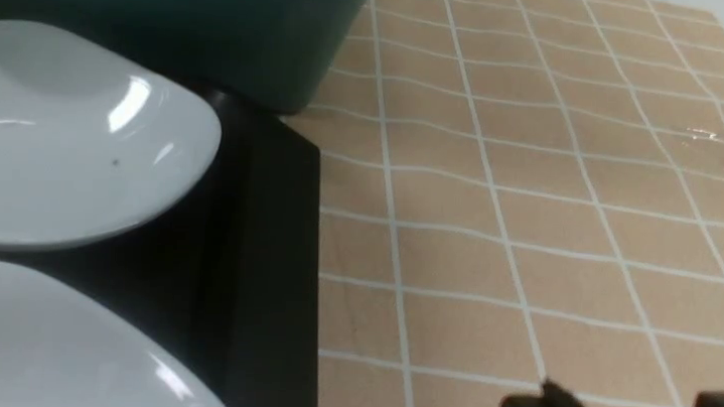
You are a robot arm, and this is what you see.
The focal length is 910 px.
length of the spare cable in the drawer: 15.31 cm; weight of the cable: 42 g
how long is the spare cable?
it's 15.31 cm long
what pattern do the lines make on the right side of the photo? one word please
grid
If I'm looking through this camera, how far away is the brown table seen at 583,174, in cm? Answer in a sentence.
The brown table seen at 583,174 is at a depth of 45 cm.
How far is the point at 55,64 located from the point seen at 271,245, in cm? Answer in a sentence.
The Euclidean distance from the point at 55,64 to the point seen at 271,245 measures 14 cm.
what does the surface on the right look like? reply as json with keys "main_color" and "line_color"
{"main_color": "tan", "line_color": "white"}
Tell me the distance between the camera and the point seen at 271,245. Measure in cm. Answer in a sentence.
The point seen at 271,245 is at a depth of 30 cm.
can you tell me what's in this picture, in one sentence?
two shiny white dishes sit by something flat and black on the left, with a dark green object behind them and a tan surface with white crossing lines on the right.
